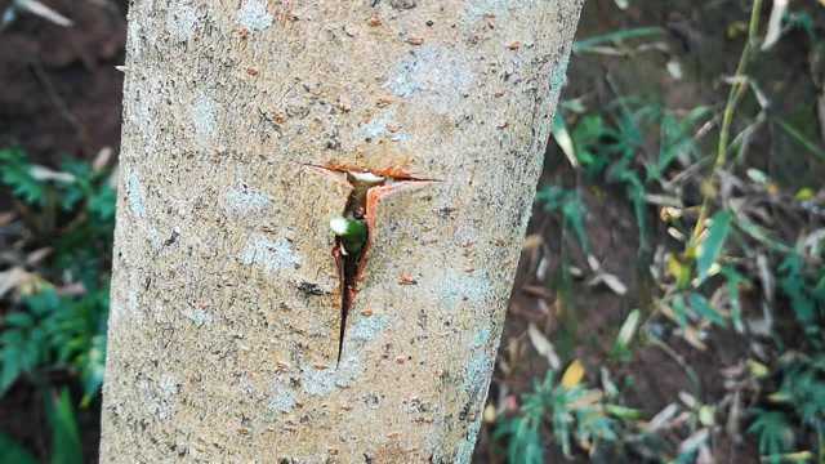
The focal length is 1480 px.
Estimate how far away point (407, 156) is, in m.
0.371
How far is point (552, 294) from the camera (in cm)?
71.0
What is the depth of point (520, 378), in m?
0.697
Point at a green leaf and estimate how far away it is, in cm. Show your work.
Pixel: (713, 242)
Edge pixels: (699, 284), (726, 212)
Apparent span = sqrt((726 - 699)^2 + (284 - 212)^2) = 77 px
Physical span ≈ 3.4 cm
Depth = focal length * physical span / apparent span = 1480 * 3.4 / 77 = 65.4 cm
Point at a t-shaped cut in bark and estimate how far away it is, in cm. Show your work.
Pixel: (353, 233)
Edge pixels: (338, 362), (374, 172)
Apparent span = sqrt((374 - 338)^2 + (362 - 172)^2) = 193 px
Physical span ≈ 4.9 cm
Depth = focal length * physical span / apparent span = 1480 * 4.9 / 193 = 37.6 cm
